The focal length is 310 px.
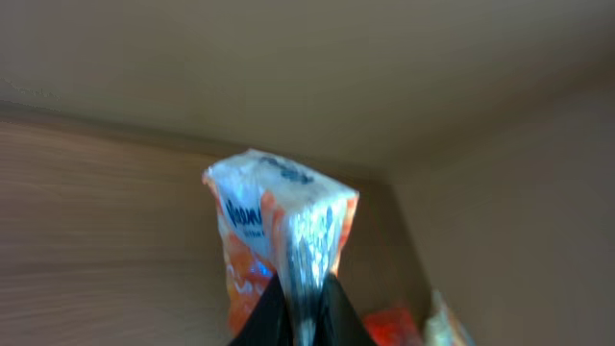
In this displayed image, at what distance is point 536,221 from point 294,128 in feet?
1.389

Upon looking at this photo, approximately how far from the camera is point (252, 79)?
0.261 meters

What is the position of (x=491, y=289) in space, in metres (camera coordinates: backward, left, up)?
(-0.533, -0.323, -0.203)

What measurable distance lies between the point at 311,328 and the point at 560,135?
1.859ft

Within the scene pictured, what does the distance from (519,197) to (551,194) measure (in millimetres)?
42

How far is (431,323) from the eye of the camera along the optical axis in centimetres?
52.8

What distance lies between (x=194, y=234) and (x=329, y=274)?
0.221 meters

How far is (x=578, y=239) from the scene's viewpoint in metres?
0.456

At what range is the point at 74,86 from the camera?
0.209m

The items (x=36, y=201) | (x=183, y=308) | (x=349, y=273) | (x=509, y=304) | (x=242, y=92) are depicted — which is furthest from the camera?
(x=509, y=304)

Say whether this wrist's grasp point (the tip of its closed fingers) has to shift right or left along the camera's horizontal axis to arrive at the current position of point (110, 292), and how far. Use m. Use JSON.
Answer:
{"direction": "left", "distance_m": 0.131}

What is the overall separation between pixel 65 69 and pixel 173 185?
4.70 inches

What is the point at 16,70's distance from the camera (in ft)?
0.612

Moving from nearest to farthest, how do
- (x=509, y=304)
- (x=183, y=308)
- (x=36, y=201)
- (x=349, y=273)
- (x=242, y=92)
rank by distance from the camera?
(x=36, y=201) < (x=183, y=308) < (x=242, y=92) < (x=349, y=273) < (x=509, y=304)

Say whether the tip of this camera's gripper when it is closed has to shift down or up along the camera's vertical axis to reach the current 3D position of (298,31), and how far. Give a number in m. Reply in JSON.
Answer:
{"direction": "up", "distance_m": 0.138}

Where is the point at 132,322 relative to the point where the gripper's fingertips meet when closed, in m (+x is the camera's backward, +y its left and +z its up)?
(-0.116, 0.118, -0.068)

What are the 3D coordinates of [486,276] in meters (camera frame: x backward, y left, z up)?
(-0.541, -0.319, -0.182)

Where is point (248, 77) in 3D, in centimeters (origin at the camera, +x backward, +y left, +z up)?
(-25.7, 4.6, 7.8)

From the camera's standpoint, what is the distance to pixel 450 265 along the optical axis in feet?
1.910

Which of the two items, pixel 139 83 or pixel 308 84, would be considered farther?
pixel 308 84

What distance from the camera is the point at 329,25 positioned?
0.230 metres

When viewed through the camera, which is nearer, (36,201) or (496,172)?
(36,201)

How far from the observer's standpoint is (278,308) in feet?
0.228

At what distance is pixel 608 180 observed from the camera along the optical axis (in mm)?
434

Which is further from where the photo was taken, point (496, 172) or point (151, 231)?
point (496, 172)

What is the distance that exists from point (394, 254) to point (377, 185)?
149 millimetres

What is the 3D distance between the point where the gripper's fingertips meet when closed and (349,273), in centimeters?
36.5
